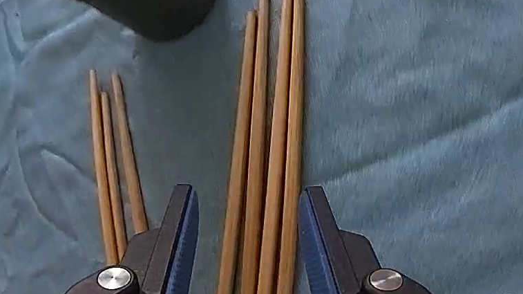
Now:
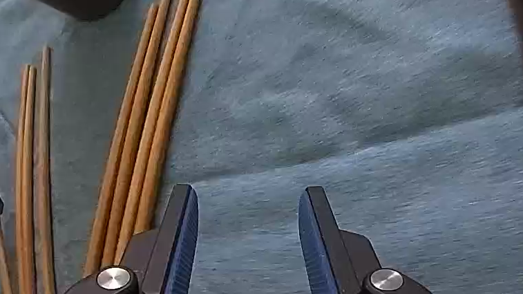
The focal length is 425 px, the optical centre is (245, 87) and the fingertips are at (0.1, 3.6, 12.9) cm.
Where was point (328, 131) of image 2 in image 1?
[472, 96]
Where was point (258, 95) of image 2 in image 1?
[394, 77]
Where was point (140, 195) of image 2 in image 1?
[282, 202]
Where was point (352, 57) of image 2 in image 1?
[475, 27]
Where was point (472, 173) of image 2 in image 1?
out of view
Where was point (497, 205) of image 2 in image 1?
out of view
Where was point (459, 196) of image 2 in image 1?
out of view
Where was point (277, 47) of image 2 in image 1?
[401, 30]
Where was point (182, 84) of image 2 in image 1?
[305, 81]
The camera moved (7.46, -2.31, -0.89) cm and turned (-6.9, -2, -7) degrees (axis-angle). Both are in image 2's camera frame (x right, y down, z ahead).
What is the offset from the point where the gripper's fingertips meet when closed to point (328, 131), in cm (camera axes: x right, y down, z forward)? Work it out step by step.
Match in image 1: (472, 96)
Lens distortion: too large to triangulate
Depth: about 18.0 cm
Right of the camera = (x - centre x) * depth / focal length = (328 - 245) * 18.0 / 425 = 3.5 cm
Down from the camera = (y - centre y) * depth / focal length = (131 - 87) * 18.0 / 425 = 1.9 cm
Offset = (right, down, depth) - fingertips = (3.5, 1.9, 18.0) - (0.1, 3.6, 12.9) = (3.4, -1.7, 5.1) cm
Between the fingers? no
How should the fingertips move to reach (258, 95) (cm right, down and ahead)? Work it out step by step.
Match in image 1: (394, 77)
Lens distortion: small
Without the rotation = (394, 77) rotated by (6.9, 2, 7) degrees = (415, 45)
Shift in x = 415 - 258 = 157 px
Pixels from centre = 415 - 245 = 170 px
Depth = (focal length * move right - pixels from centre * move ahead) / shift = (425 * 7.46 - 170 * (-0.89)) / 157 = (3170.5 - (-151.3)) / 157 = 3321.8 / 157 = 21.2 cm
Right of the camera = (x - centre x) * depth / focal length = (258 - 245) * 21.2 / 425 = 0.6 cm
Down from the camera = (y - centre y) * depth / focal length = (95 - 87) * 21.2 / 425 = 0.4 cm
Offset = (right, down, depth) - fingertips = (0.6, 0.4, 21.2) - (0.1, 3.6, 12.9) = (0.5, -3.2, 8.3) cm
Between the fingers? no
